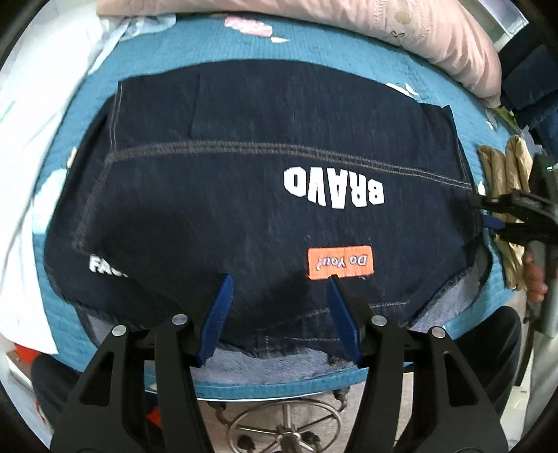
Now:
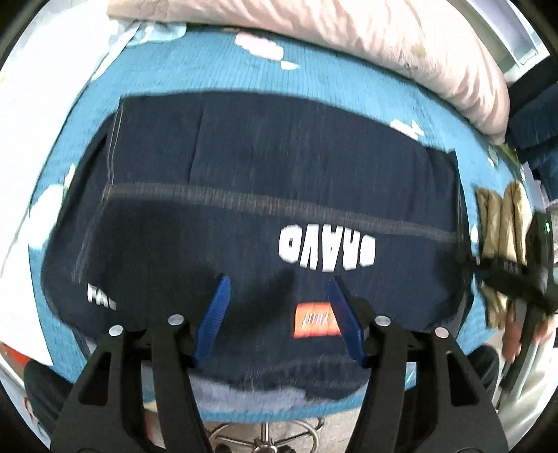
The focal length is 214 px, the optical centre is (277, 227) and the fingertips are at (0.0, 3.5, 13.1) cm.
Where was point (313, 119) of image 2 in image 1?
[307, 77]
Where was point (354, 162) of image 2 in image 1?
[351, 113]
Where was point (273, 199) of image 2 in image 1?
[274, 145]
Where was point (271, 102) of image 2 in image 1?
[265, 65]
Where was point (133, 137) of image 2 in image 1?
[133, 109]
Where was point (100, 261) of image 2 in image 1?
[104, 227]
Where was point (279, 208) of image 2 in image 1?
[280, 152]
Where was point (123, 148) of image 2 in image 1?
[124, 120]
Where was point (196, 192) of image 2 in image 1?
[197, 145]
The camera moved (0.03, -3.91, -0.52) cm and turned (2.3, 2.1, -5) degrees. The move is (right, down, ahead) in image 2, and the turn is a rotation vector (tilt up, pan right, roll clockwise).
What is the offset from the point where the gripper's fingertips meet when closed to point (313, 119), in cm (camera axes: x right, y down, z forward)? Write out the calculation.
Same point in image 1: (307, 77)
Lens distortion: too large to triangulate
Estimated depth ≈ 20.6 cm
Right of the camera ≈ 3.9 cm
Down from the camera ≈ -11.5 cm
Offset = (right, down, depth) - fingertips = (3.9, -11.5, 20.6) - (0.0, 3.5, 13.1) = (3.9, -15.0, 7.5) cm
Would the fingertips close on that exact spot? no
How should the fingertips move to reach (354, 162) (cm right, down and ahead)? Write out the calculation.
Same point in image 1: (351, 113)
Lens distortion: too large to triangulate
Estimated depth ≈ 20.7 cm
Right of the camera ≈ 8.1 cm
Down from the camera ≈ -6.8 cm
Offset = (right, down, depth) - fingertips = (8.1, -6.8, 20.7) - (0.0, 3.5, 13.1) = (8.1, -10.3, 7.6) cm
Would the fingertips close on that exact spot? no
